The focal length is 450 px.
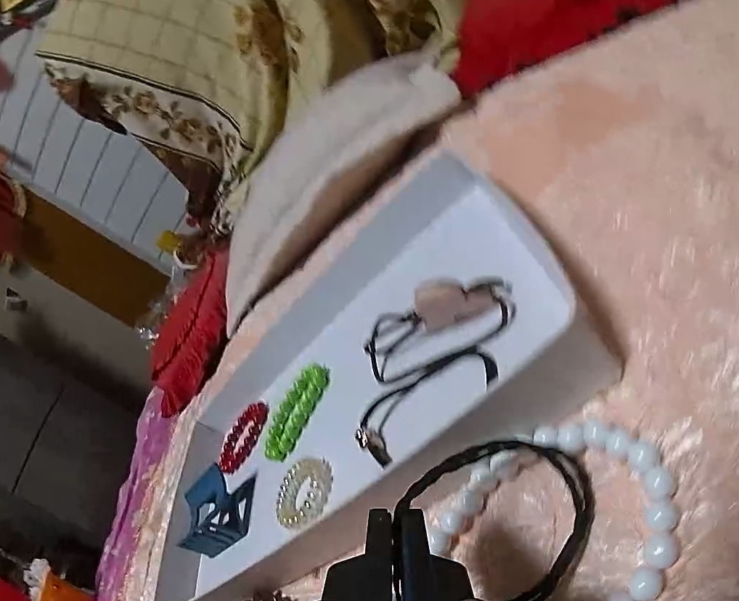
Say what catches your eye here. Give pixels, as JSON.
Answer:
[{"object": "white bead bracelet", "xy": [656, 517]}, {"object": "black cord", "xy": [568, 525]}]

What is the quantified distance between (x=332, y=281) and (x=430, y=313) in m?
0.147

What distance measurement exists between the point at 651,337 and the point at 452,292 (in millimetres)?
89

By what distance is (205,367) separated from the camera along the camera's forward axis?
24.26 inches

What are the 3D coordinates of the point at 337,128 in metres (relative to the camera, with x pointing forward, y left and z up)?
(0.456, 0.034, 0.186)

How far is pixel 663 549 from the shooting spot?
80 mm

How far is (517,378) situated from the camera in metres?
0.125

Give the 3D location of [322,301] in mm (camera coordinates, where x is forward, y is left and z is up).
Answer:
(349, 36, -1)

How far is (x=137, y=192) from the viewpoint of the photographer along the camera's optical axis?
1311 mm

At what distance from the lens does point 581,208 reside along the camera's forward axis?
19.1 centimetres

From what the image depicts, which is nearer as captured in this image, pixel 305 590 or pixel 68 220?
pixel 305 590

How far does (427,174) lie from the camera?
0.301 meters

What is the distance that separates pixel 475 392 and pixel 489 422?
0.044m

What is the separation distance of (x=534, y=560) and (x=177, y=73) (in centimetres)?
123.2

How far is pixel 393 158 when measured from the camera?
0.467 meters

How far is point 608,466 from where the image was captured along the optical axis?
111 millimetres

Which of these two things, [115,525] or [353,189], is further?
[115,525]
